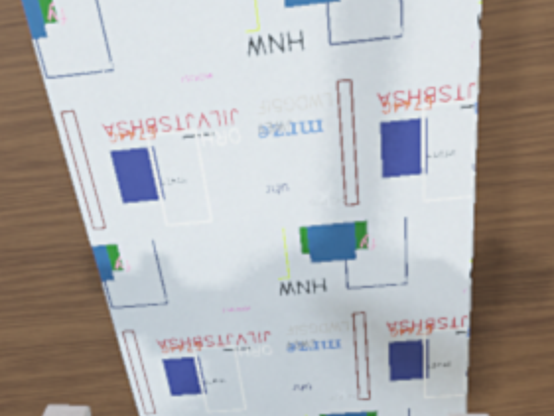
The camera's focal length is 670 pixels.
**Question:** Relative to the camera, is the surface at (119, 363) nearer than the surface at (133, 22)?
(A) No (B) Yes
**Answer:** (A) No

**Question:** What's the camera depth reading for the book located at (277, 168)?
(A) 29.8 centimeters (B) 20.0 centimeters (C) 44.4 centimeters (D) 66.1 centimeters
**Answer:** (B) 20.0 centimeters

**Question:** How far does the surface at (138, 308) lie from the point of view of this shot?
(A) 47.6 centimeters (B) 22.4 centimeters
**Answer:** (B) 22.4 centimeters

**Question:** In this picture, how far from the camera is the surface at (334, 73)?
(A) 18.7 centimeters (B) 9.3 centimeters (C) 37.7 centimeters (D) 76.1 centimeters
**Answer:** (A) 18.7 centimeters

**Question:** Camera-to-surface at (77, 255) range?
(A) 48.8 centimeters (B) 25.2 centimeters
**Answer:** (B) 25.2 centimeters

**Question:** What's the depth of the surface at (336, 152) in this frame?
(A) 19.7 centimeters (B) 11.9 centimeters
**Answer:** (A) 19.7 centimeters

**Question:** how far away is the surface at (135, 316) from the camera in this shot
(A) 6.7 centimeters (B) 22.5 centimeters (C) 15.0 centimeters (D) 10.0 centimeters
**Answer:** (B) 22.5 centimeters

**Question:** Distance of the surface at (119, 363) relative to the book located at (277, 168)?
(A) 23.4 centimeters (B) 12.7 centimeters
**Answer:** (B) 12.7 centimeters

